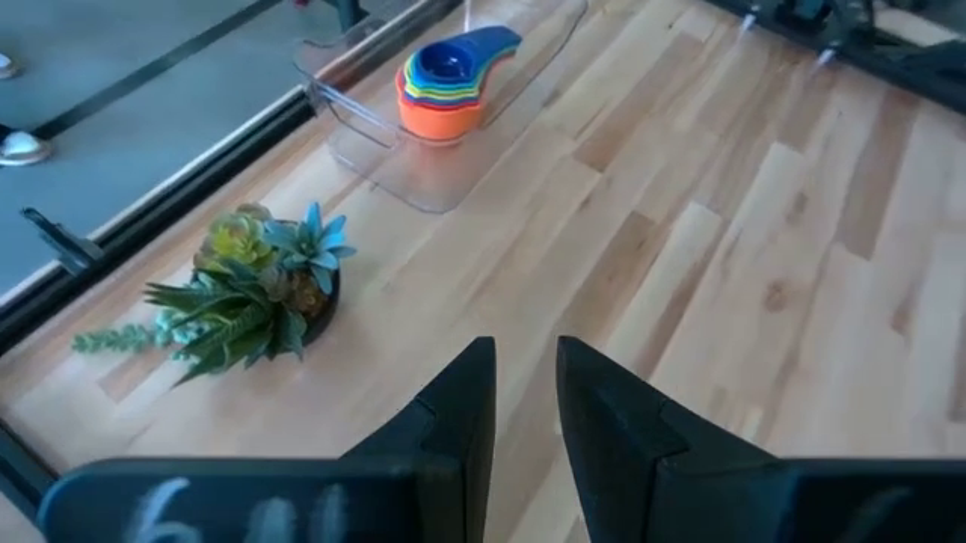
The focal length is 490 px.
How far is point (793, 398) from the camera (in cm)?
39.9
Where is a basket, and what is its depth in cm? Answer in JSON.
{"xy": [409, 186], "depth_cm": 46.8}
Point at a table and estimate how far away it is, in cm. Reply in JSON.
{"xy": [755, 303], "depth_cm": 44.0}
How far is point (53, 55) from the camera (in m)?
1.715
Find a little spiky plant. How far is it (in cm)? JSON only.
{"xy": [249, 294], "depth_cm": 28.8}
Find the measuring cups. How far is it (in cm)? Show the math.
Position in the image: (441, 91)
Opposite edges: (419, 137), (473, 31)
Apparent span = sqrt((473 - 419)^2 + (137 - 31)^2) = 119 px
True span ≈ 11.4 cm
Depth = focal length * true span / apparent span = 490 * 11.4 / 119 = 46.9 cm
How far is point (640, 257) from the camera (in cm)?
45.4
